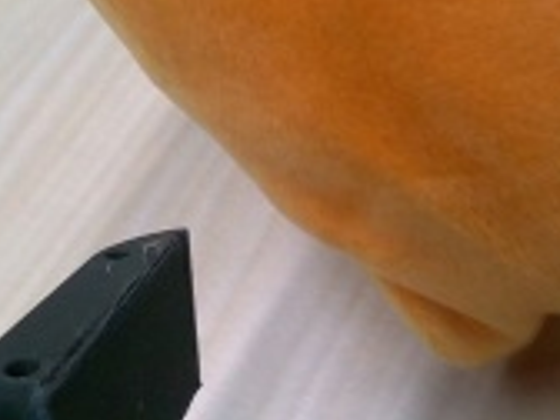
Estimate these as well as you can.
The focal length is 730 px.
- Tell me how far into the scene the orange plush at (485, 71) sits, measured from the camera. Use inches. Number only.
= 3.0
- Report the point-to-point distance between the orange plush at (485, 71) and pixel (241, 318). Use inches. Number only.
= 3.5
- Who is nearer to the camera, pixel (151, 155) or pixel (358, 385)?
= pixel (358, 385)
